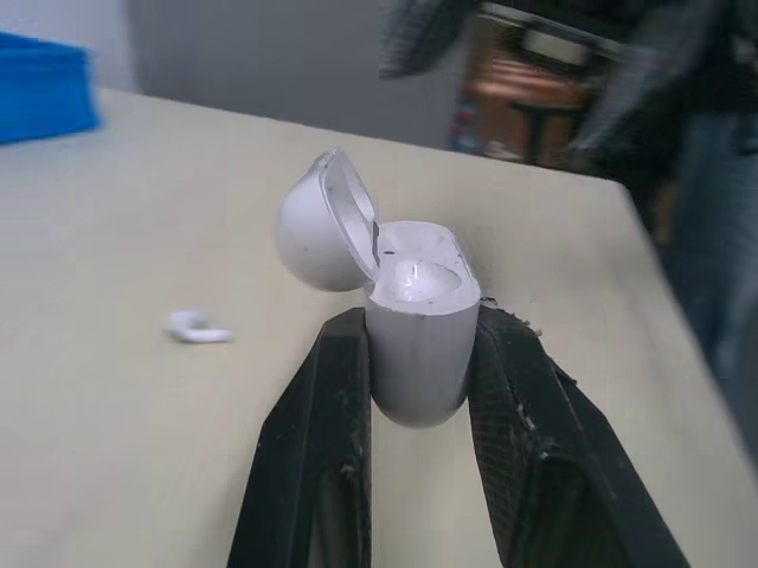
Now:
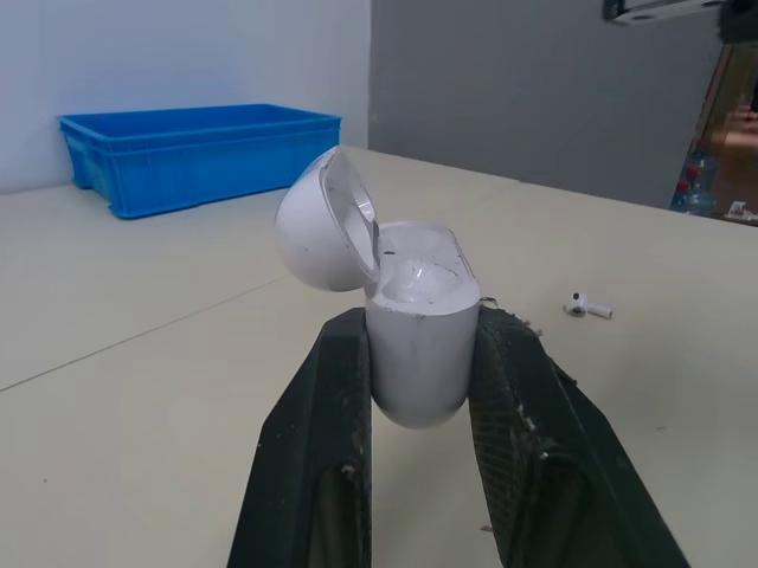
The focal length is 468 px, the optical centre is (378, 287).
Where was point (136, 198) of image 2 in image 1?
out of view
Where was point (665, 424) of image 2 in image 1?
hidden
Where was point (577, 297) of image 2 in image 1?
hidden
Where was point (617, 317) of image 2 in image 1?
hidden
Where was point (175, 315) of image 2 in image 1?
out of view
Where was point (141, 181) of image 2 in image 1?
out of view
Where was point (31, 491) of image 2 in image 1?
out of view
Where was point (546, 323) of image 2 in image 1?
hidden
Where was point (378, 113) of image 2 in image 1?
[140, 45]
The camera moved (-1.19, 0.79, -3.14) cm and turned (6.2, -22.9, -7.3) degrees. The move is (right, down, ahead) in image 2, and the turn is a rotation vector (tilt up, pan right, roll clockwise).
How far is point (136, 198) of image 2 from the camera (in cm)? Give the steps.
Same point in image 1: out of view, so can't triangulate
Depth ~ 47.8 cm
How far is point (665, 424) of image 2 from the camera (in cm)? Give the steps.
Same point in image 1: hidden, so can't triangulate
Depth ~ 22.5 cm
